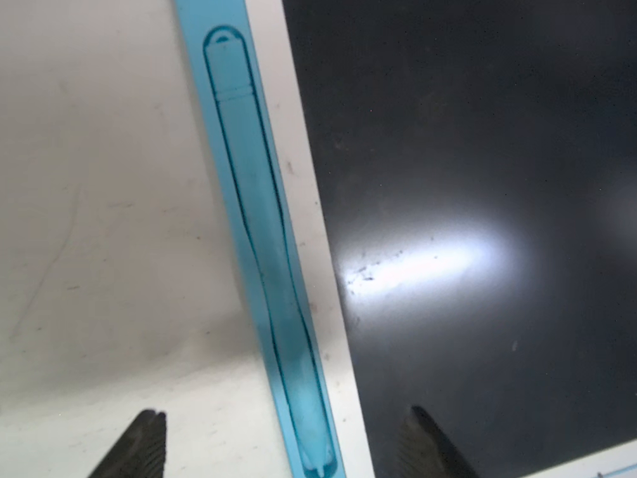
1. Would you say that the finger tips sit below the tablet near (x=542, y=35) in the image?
Yes.
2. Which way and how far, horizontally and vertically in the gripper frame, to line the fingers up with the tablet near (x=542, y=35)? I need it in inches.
Go 2.7 inches right and 2.8 inches up.
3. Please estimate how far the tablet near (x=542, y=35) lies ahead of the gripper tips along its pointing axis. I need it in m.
Roughly 0.056 metres.
